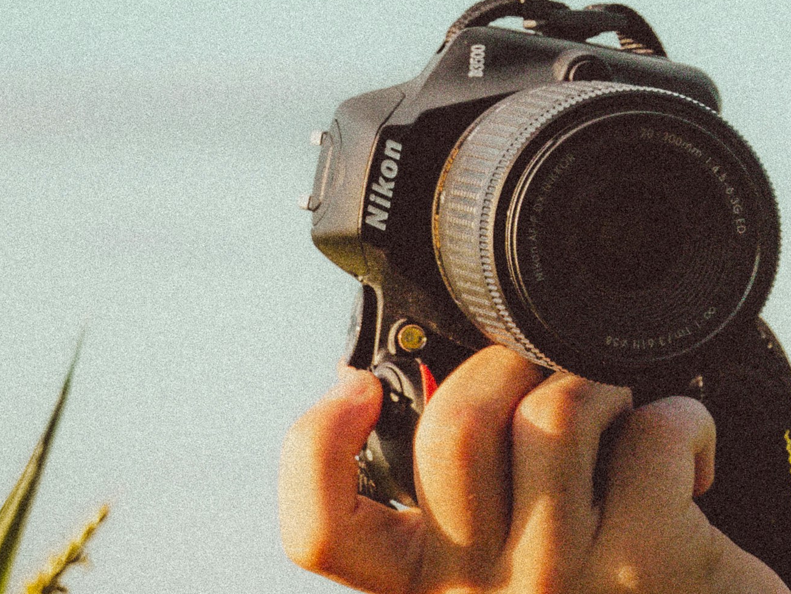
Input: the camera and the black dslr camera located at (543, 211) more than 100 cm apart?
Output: no
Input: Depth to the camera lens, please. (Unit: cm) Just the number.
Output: 76
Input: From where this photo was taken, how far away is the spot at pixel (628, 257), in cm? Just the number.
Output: 75
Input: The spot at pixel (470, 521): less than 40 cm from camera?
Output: no
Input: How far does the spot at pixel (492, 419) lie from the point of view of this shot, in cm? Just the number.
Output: 71
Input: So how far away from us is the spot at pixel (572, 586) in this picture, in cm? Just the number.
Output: 68
